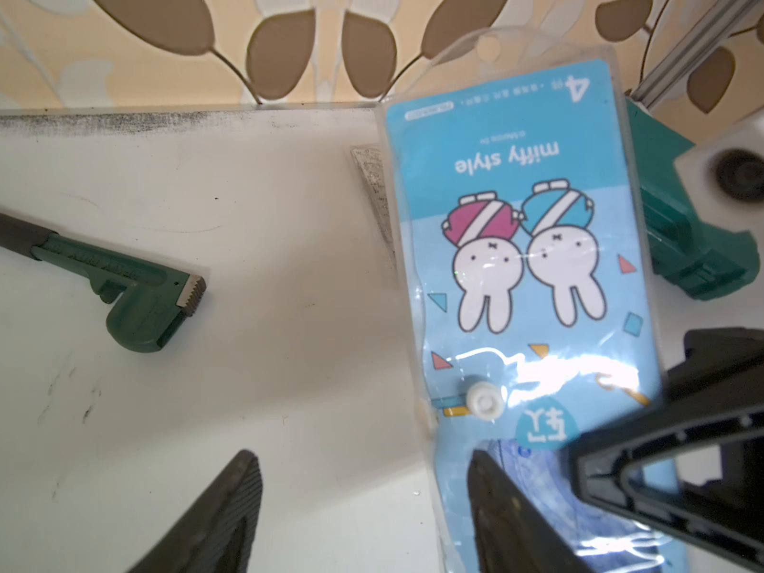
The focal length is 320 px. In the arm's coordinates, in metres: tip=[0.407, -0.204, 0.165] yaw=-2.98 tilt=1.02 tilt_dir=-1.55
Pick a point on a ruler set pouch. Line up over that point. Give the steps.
Ruler set pouch: pixel (516, 211)
Where the gripper would land: (318, 478)
Gap right in the image ≈ 0.048 m
Gap up in the image ≈ 0.073 m
Image right, in the arm's axes = (cos(yaw), sin(yaw)) = (cos(-2.98), sin(-2.98)) = (-0.987, -0.161)
Image up, in the arm's axes = (-sin(yaw), cos(yaw)) = (0.161, -0.987)
Move = gap right * image right + gap up * image up = 0.048 * (-0.987, -0.161) + 0.073 * (0.161, -0.987) = (-0.036, -0.080) m
Target = tip + move = (0.407, -0.204) + (-0.036, -0.080) = (0.371, -0.284) m
Distance to move = sqrt((-0.036)^2 + (-0.080)^2) = 0.088 m
Lined up to begin with (within 0.02 m)? 0.088 >= 0.02, so no
